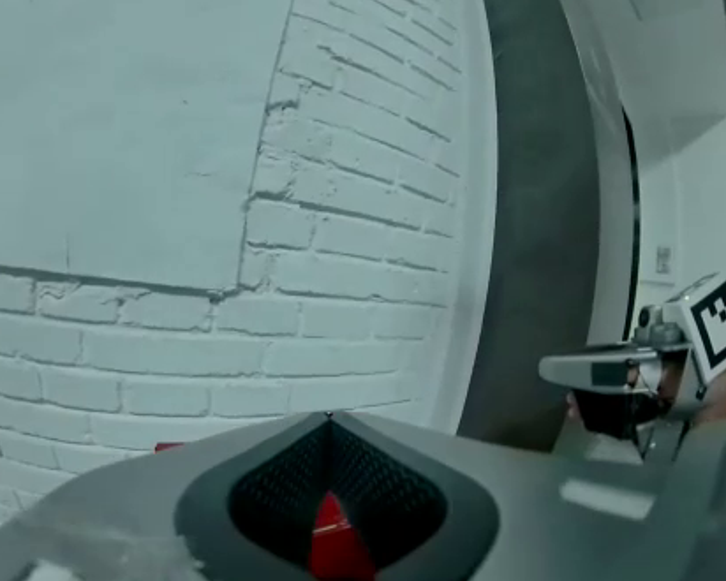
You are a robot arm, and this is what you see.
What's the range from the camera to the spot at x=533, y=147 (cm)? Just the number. 43.2
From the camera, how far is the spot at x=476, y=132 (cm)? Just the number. 48.5
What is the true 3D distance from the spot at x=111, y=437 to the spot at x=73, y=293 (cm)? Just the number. 21.3
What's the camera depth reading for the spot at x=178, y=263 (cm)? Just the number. 27.3
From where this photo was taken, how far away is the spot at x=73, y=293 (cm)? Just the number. 20.9
